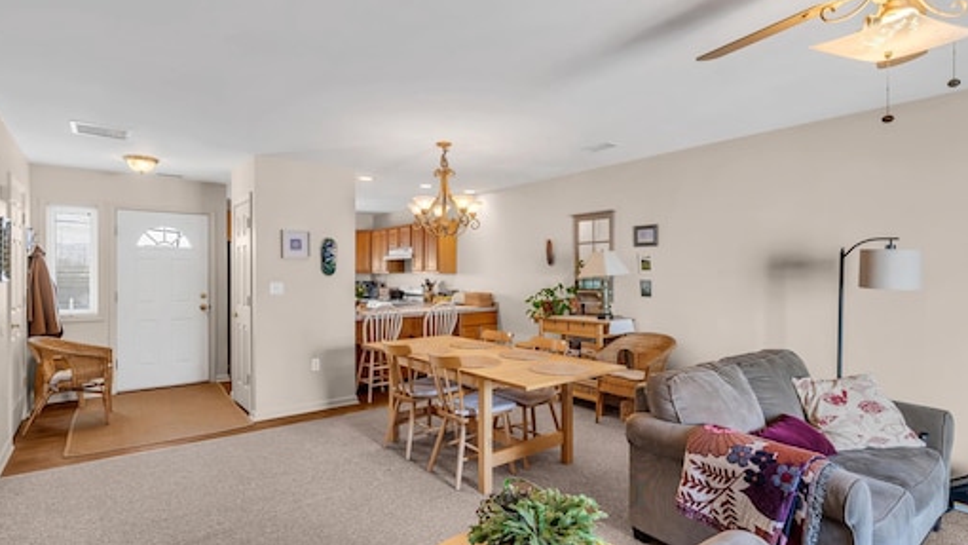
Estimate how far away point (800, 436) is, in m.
2.504
